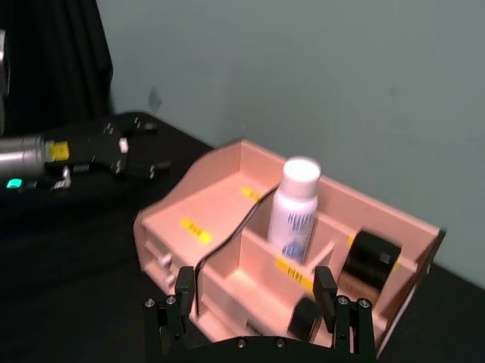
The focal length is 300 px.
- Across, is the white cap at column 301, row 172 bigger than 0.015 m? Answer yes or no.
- yes
